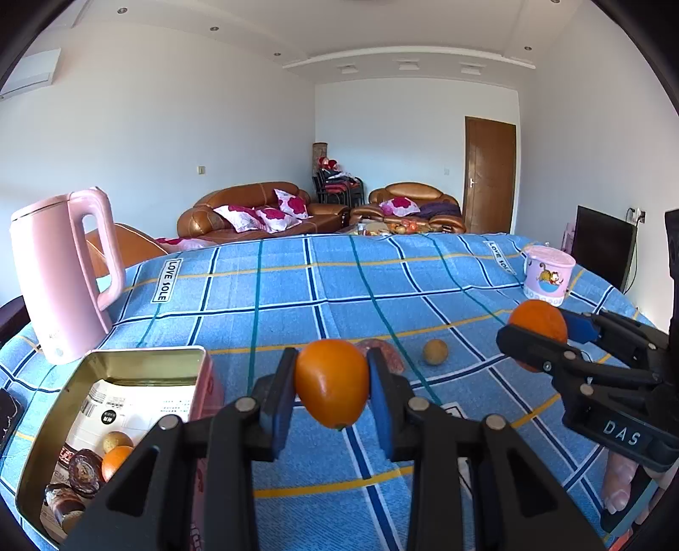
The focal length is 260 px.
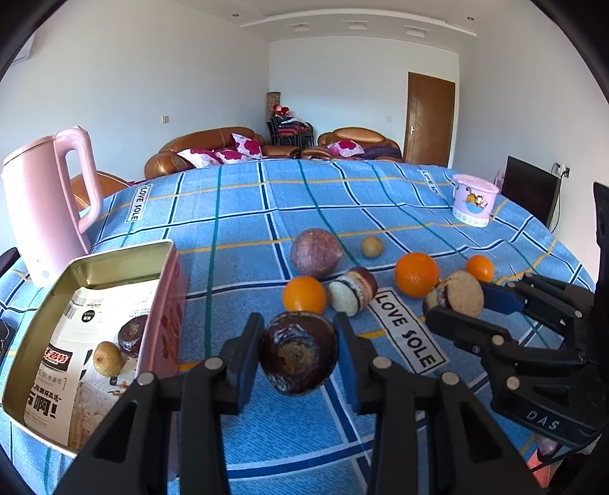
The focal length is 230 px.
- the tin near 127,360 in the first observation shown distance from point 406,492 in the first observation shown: 0.26 meters
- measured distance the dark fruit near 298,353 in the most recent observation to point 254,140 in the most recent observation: 3.44 meters
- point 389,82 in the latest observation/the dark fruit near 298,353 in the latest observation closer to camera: The dark fruit near 298,353 in the latest observation
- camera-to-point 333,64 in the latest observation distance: 3.07 meters
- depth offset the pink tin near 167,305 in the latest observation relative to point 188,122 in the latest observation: -2.18 meters
